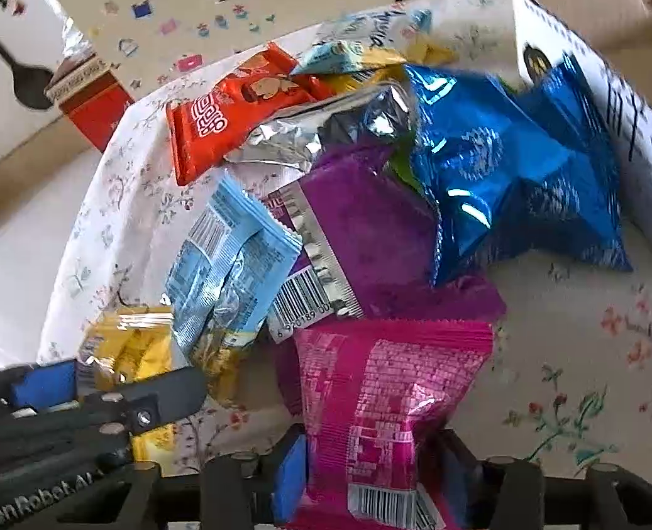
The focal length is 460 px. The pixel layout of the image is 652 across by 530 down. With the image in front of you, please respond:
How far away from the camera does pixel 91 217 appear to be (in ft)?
1.06

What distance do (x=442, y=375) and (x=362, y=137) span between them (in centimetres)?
12.2

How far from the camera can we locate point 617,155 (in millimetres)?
159

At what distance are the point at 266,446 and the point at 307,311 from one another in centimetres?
5.8

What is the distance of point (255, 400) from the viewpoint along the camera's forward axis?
19.0 cm

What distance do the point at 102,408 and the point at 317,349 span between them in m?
0.07

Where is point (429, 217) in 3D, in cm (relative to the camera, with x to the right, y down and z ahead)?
(4.0, -1.9, 17.9)

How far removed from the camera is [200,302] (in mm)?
190

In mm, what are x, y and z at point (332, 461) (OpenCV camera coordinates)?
(1, 54, 121)

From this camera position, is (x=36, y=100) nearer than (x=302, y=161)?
No

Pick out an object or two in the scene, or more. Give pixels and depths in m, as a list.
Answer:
- blue foil bag [487, 176]: 0.147 m
- purple packet [379, 220]: 0.184 m
- magenta packet [386, 409]: 0.121 m

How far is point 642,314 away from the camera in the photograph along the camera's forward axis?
0.15 m

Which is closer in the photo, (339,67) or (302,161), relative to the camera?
(302,161)

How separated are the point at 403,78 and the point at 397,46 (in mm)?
21

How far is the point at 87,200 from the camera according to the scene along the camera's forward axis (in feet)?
1.14

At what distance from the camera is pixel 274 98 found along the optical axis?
0.27 meters

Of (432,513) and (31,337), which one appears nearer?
(432,513)

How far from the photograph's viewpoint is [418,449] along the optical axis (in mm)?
118
